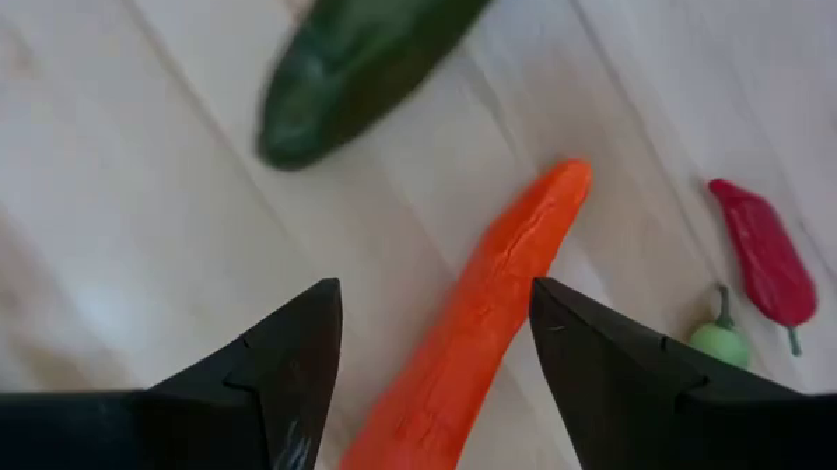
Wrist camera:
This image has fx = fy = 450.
TCP delta to the dark green pepper near <391, 17>:
left by 1.2 cm, up by 6.4 cm and forward by 3.2 cm
Euclidean distance to the red chili near <778, 287> from fingertips:
11.3 cm
